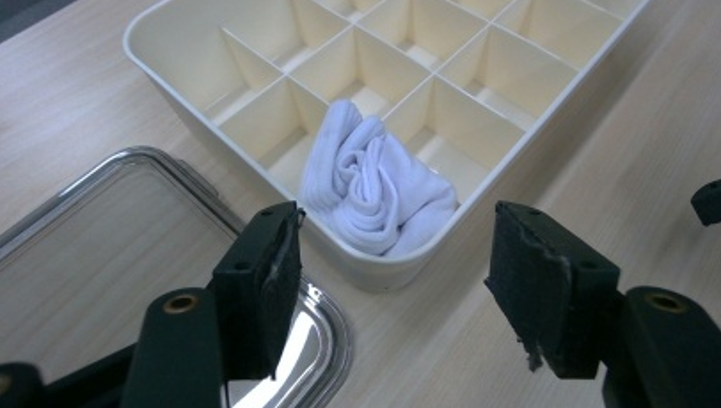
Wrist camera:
rolled white sock pixel ... (x=372, y=178)
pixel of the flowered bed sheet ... not found
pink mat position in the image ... not in the image
depth at the point at (x=336, y=327) ... 20.6 cm
real distance the point at (x=549, y=187) to the point at (x=512, y=275) ... 17.6 cm
